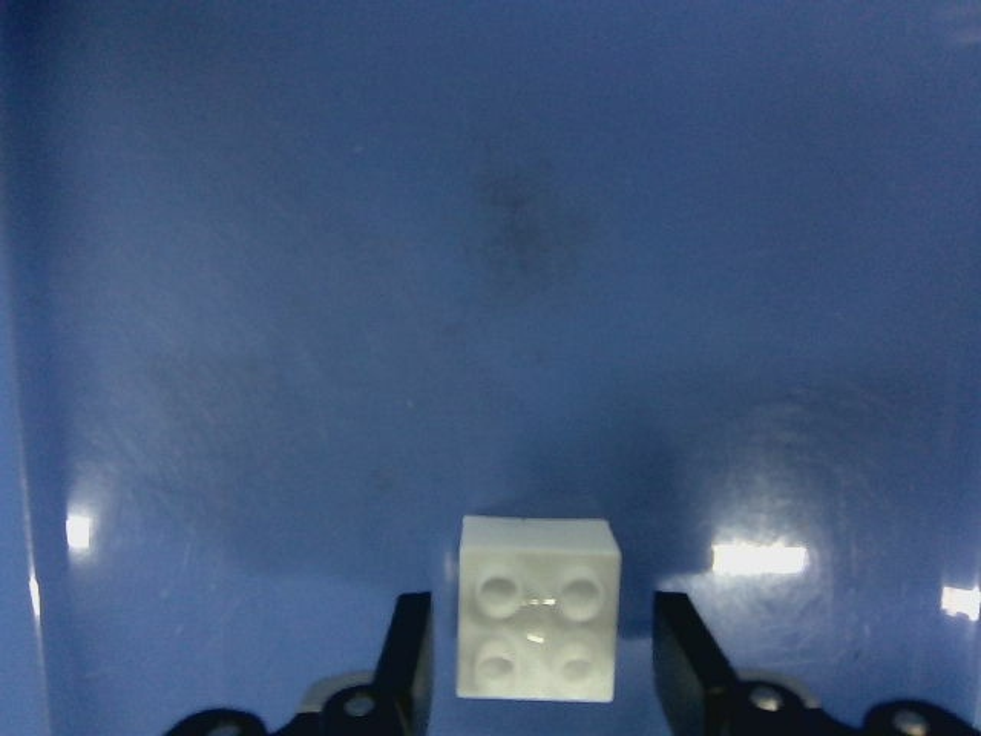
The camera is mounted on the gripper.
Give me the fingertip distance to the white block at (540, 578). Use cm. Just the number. 2.4
